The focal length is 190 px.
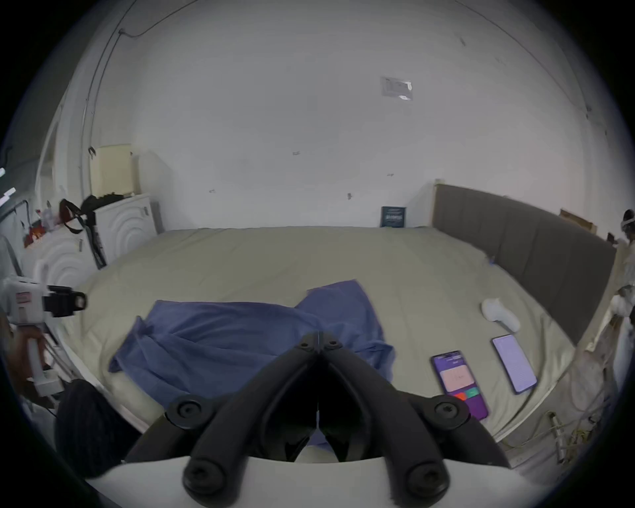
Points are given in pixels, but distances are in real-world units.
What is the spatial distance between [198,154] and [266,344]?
141.7cm

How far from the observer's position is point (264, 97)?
924 millimetres

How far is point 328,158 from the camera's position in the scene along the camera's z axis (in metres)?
1.090

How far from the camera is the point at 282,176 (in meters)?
1.147

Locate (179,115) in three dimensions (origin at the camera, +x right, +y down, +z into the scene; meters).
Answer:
(-1.097, -1.101, 0.941)

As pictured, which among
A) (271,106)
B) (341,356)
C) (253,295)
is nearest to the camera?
(341,356)

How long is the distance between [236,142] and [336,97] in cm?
72.4

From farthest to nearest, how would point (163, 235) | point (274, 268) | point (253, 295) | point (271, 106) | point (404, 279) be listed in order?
1. point (163, 235)
2. point (271, 106)
3. point (274, 268)
4. point (404, 279)
5. point (253, 295)

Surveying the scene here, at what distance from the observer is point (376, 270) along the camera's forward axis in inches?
24.07

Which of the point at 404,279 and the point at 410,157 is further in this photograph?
the point at 410,157

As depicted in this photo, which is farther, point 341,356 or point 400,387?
point 400,387

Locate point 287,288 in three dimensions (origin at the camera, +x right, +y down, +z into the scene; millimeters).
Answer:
(-87, 99, 526)

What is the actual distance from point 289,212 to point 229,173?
1.709 ft

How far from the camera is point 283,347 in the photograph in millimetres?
339

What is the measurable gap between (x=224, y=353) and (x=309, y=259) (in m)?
0.459

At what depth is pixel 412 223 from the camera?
1218 millimetres

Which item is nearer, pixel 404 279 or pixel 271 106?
pixel 404 279

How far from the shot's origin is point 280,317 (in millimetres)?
417

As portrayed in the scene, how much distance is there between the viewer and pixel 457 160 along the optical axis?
100.1cm

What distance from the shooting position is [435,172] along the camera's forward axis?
1.059 m

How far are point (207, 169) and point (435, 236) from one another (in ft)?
5.114

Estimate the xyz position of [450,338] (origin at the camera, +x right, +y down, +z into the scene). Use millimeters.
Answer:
(296, 188, 324)

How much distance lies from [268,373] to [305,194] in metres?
1.205
